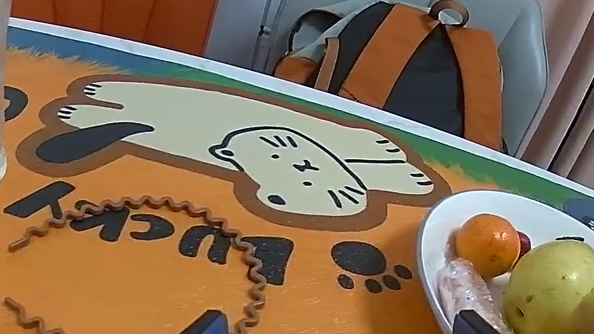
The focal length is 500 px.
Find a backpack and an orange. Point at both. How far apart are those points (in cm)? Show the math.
Backpack: at (397, 59), depth ≈ 71.9 cm
Orange: at (486, 239), depth ≈ 30.5 cm
Gap across the image ≈ 23.6 cm
Depth gap = 71.9 − 30.5 = 41.4 cm
Total distance = √(gap across the image² + depth gap²) = √(23.6² + 41.4²) = 47.7 cm
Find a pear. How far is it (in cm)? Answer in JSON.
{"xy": [556, 287], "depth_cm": 25.7}
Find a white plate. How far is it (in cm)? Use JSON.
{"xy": [534, 218], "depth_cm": 35.9}
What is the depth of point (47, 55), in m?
0.412
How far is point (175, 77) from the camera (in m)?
0.442
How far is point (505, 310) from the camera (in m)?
0.281
